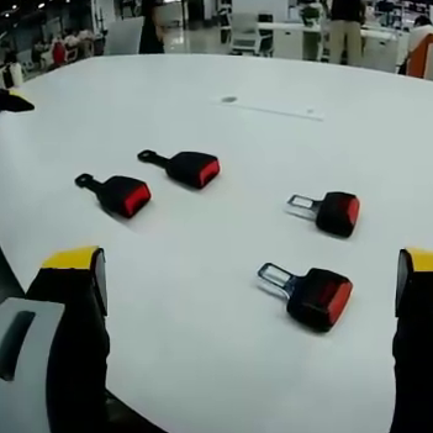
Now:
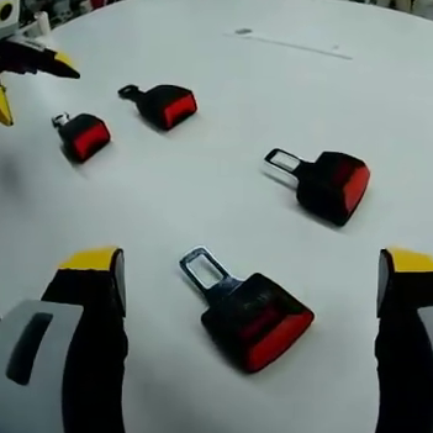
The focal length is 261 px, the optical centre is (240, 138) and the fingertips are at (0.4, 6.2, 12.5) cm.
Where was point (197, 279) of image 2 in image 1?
[274, 281]
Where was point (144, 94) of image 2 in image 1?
[169, 159]
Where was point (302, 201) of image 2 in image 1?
[320, 225]
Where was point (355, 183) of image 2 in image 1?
[353, 209]
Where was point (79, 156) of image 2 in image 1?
[127, 212]
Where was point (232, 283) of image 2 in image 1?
[297, 279]
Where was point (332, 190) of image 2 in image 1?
[339, 216]
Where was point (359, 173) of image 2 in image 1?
[353, 202]
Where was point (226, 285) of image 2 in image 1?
[294, 281]
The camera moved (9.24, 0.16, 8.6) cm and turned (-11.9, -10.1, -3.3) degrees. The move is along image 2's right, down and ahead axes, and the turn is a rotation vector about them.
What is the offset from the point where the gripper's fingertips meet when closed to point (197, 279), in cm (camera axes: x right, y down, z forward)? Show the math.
Same point in image 1: (274, 281)
Lens distortion: large, but it has little effect on this depth
Without the rotation = (274, 281) rotated by (11.9, 10.1, 3.3) degrees = (311, 223)
Shift in x = 311 − 197 = 114 px
Pixels from centre = 311 − 240 = 71 px
Depth = (focal length × move right − pixels from centre × move ahead) / shift = (261 × 9.24 − 71 × 8.6) / 114 = (2411.64 − 610.6) / 114 = 1801.04 / 114 = 15.8 cm
Right of the camera ≈ -2.9 cm
Down from the camera ≈ 9.7 cm
From the fingertips = (right, down, depth) − fingertips = (-2.9, 9.7, 15.8) − (0.4, 6.2, 12.5) = (-3.3, 3.5, 3.3) cm
Between the fingers? no
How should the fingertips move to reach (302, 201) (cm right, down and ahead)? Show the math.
Same point in image 1: (320, 225)
Lens distortion: too large to triangulate
Estimated depth ≈ 19.9 cm
Right of the camera ≈ 5.0 cm
Down from the camera ≈ 5.1 cm
From the fingertips = (right, down, depth) − fingertips = (5.0, 5.1, 19.9) − (0.4, 6.2, 12.5) = (4.6, -1.1, 7.4) cm
Between the fingers? no
